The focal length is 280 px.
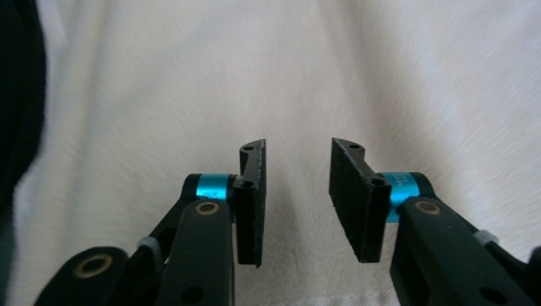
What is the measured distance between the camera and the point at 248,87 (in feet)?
0.628

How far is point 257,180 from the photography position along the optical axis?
80 mm

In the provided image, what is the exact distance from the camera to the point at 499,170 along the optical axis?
0.498 feet

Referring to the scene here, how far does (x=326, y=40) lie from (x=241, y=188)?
0.511 feet

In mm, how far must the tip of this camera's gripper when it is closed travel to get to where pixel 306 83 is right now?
95

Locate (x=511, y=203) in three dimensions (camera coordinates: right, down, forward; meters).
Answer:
(0.127, 0.027, 0.146)

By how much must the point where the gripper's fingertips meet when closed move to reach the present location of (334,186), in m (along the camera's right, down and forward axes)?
(0.018, 0.007, 0.002)

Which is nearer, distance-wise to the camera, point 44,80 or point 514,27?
point 514,27

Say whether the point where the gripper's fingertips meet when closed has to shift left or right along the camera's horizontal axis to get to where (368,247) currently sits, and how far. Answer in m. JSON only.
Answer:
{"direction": "right", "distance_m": 0.019}

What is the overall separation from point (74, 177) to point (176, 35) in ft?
0.404

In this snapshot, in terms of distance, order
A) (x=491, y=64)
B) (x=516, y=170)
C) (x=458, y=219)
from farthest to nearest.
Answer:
1. (x=491, y=64)
2. (x=516, y=170)
3. (x=458, y=219)

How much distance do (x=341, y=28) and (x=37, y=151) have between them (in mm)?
228

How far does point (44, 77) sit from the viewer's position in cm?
21.7

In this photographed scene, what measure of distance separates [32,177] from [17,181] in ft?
0.033

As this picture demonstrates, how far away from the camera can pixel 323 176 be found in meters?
0.171

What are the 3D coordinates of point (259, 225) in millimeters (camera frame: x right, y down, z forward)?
(-3, 21, 82)

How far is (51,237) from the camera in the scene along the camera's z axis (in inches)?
6.63

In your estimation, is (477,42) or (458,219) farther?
(477,42)

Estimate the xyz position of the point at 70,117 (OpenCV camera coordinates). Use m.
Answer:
(-0.144, -0.025, 0.199)

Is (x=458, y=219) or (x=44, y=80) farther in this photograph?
(x=44, y=80)

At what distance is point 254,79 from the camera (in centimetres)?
19.2

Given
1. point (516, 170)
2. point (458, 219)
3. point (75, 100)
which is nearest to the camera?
point (458, 219)

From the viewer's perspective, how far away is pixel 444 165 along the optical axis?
15.7 centimetres

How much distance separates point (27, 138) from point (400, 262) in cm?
24.6

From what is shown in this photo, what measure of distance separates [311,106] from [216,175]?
11.4 centimetres

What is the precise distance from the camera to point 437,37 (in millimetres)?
182

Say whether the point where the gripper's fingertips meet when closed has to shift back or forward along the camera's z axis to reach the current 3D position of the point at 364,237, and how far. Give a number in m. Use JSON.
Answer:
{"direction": "back", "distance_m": 0.034}
